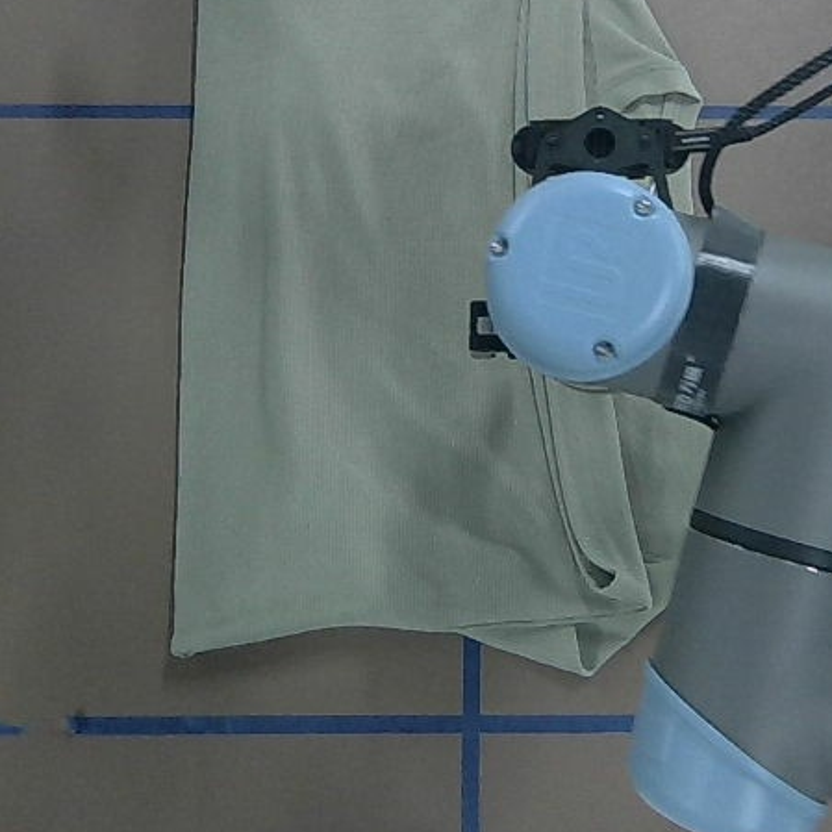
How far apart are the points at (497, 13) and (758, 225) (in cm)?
23.6
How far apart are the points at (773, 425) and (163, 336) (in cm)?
48.5
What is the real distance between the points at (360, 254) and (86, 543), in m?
0.246
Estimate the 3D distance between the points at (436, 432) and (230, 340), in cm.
14.6
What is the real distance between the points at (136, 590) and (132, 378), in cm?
13.2
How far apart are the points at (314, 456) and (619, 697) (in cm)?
23.1
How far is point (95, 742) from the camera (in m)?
0.755
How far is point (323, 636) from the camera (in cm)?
77.0
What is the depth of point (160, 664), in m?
0.767
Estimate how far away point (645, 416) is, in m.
0.815
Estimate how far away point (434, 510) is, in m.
0.793
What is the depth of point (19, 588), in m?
0.784
